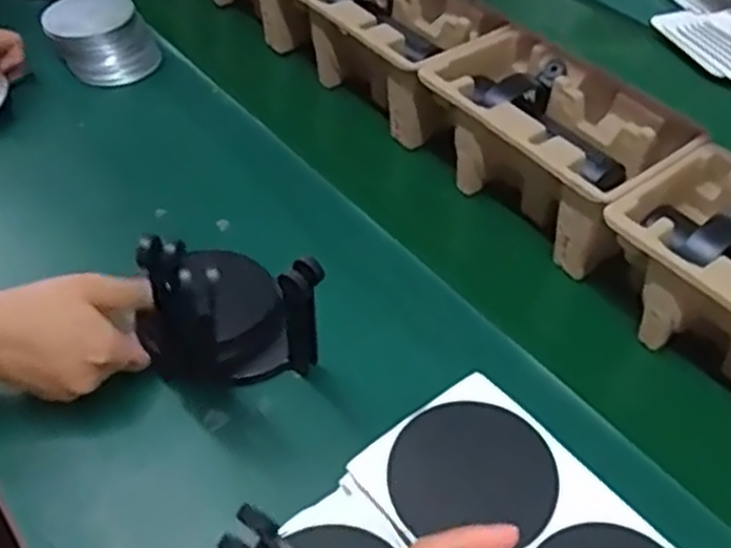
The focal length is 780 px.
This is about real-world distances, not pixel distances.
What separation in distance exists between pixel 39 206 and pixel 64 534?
0.32m

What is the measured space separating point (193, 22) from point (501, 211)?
1.914 feet

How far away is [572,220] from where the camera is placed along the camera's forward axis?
0.63 metres

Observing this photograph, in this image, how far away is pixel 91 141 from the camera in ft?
2.58

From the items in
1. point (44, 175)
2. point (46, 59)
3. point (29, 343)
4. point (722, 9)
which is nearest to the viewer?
point (29, 343)

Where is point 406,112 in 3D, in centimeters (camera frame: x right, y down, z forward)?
(4.1, -15.9, 75.6)

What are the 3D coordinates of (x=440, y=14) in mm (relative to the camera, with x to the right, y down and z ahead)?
(80, -277, 808)

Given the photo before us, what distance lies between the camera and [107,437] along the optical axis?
56.9cm

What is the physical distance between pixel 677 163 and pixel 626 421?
225mm

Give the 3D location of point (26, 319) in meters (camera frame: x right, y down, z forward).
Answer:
(-0.217, 0.028, 0.523)

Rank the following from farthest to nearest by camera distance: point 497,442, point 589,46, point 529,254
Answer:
point 589,46 > point 529,254 > point 497,442

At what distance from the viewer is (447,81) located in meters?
0.69

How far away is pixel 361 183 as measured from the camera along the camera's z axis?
817mm

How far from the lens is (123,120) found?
796 mm

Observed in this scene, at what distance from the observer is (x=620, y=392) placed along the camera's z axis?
2.182 feet

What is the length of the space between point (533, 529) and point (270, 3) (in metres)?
0.65

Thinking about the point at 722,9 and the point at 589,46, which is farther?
the point at 589,46

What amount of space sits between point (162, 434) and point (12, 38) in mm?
481

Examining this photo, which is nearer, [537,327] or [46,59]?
[537,327]

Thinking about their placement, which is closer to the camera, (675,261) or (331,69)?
(675,261)

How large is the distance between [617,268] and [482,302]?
0.12 metres

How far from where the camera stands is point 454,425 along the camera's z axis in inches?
18.16

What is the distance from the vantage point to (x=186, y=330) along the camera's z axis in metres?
0.54
